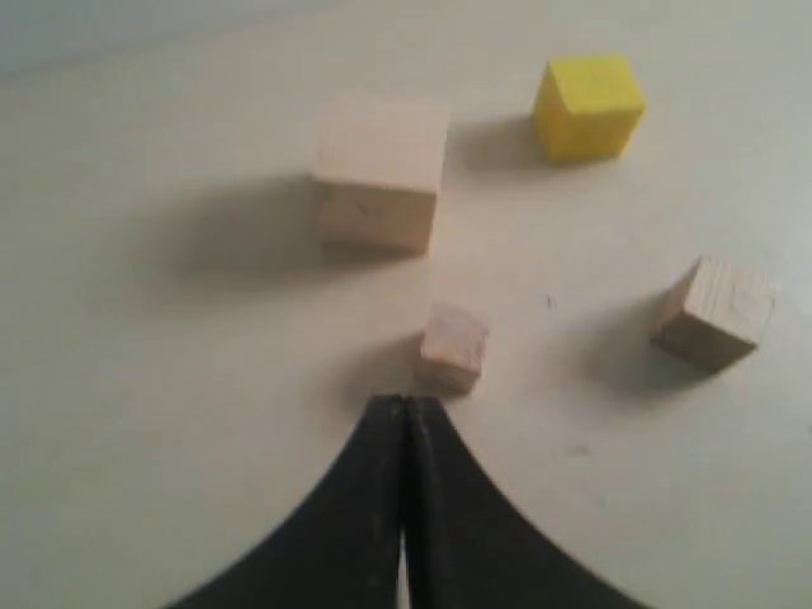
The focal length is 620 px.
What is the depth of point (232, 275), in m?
0.438
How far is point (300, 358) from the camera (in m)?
0.407
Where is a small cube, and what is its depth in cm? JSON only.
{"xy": [717, 311], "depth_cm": 38.0}
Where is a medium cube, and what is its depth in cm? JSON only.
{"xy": [454, 336], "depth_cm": 37.5}
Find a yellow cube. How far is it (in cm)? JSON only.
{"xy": [590, 102], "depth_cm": 45.9}
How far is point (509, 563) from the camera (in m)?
0.067
